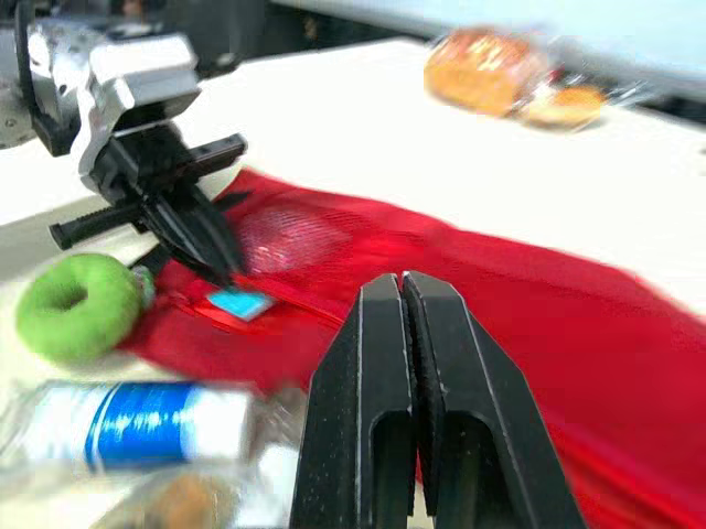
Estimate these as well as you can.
1. Tell me by how much the small blue tag at column 239, row 303 is farther from the camera than point column 44, row 505.
a. 14 cm
b. 7 cm
c. 29 cm
b
2. Tell me if point column 200, row 405 is nearer to the camera than 30 cm.
a. No
b. Yes
b
3. For this image, determine the depth of point column 128, row 53.
a. 18 cm
b. 33 cm
a
4. Need to know if point column 179, row 464 is further from the camera than point column 553, row 138.
a. Yes
b. No
b
5. Depth of point column 108, row 82 from the viewer?
a. 18 cm
b. 8 cm
a
